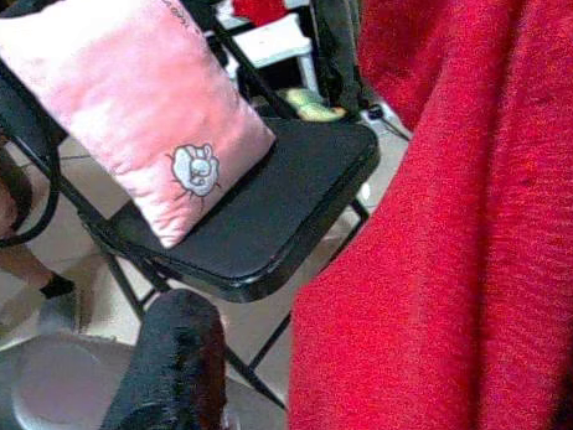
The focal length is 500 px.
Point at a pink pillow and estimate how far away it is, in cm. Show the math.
Location: (114, 58)
Opposite edges: (77, 138), (200, 32)
Size in the image = sqrt((200 - 77)^2 + (138 - 32)^2) = 162 px
Actual size ≈ 24.8 cm
Distance from the camera = focal length * actual size / size in the image = 500 * 24.8 / 162 = 76.5 cm
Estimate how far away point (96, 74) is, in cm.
69.5
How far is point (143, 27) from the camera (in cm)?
71.2
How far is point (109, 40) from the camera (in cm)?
69.7
